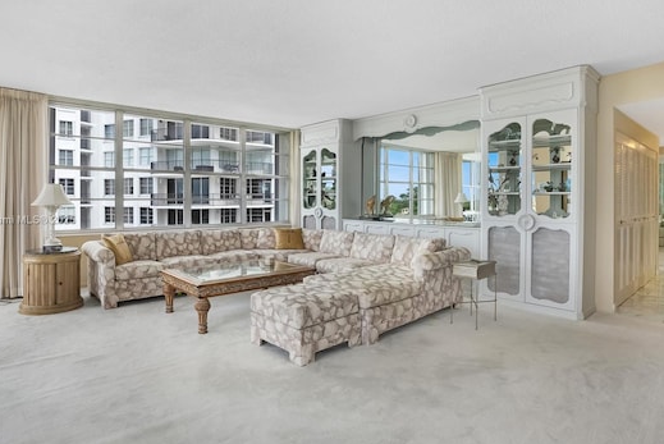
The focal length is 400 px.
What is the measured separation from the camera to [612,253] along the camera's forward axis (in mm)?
4388

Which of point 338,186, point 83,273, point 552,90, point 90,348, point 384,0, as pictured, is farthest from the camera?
point 338,186

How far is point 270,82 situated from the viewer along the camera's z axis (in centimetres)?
448

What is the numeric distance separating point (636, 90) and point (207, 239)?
5.36m

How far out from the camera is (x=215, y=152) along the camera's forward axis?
6.84 m

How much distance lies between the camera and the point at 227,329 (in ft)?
12.1

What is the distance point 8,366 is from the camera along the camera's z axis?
9.22ft

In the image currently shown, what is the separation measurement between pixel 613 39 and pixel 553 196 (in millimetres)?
1640

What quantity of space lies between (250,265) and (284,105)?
2322 millimetres

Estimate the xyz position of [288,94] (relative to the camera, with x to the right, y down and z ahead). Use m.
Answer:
(-0.55, -1.59, 4.97)

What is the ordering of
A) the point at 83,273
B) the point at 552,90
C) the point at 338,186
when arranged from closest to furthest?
the point at 552,90, the point at 83,273, the point at 338,186

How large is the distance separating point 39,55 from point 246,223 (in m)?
4.09

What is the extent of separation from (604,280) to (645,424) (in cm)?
263

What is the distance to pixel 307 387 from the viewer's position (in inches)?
100

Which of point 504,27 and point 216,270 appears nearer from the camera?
point 504,27

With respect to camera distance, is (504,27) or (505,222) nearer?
(504,27)

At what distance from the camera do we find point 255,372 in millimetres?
2757

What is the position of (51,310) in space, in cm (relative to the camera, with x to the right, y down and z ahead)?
(-295, 93, 414)

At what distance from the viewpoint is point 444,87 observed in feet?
15.6

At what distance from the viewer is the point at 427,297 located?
403cm

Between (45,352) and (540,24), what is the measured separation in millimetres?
4563

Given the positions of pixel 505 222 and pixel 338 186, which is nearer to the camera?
pixel 505 222

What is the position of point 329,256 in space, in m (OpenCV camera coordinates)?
(-0.04, 0.48, 5.55)
